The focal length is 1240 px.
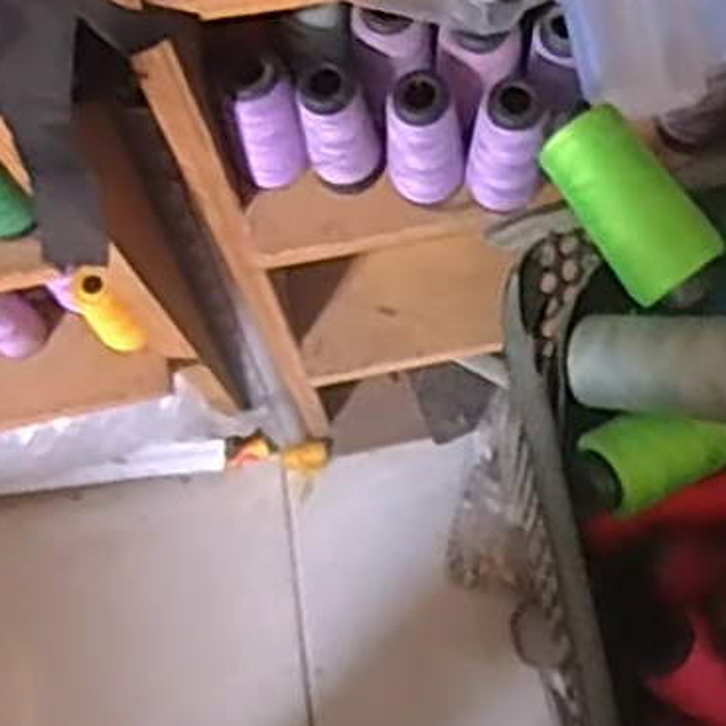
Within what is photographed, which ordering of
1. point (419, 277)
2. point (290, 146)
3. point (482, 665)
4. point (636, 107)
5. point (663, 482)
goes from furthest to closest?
1. point (482, 665)
2. point (419, 277)
3. point (290, 146)
4. point (636, 107)
5. point (663, 482)

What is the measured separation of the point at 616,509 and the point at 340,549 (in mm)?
793

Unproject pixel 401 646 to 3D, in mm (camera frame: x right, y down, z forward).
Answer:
(44, 291, 1341)

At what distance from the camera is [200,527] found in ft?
4.549

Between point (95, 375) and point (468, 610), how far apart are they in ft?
1.578

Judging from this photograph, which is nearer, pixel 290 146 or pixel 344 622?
pixel 290 146

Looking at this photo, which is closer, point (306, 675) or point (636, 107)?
point (636, 107)

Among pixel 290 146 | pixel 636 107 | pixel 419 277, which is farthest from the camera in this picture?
pixel 419 277

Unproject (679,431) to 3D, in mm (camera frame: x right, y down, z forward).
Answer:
(155, 33, 600)

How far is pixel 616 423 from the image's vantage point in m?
0.612

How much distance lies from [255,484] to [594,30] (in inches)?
33.00

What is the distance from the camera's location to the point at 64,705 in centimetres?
136.5

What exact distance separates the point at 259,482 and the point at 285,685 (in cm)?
20.9

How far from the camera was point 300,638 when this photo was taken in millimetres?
1359

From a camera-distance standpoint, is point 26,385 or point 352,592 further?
point 352,592

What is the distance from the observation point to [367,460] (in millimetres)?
1364

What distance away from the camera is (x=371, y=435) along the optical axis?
4.440 feet

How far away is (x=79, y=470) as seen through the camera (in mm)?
1354

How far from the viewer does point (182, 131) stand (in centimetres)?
66.6

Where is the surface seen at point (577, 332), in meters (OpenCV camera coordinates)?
(0.106, -0.015, 0.608)

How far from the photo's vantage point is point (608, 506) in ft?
1.964

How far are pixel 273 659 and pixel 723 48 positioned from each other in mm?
897

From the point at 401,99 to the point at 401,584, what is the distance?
0.769 meters
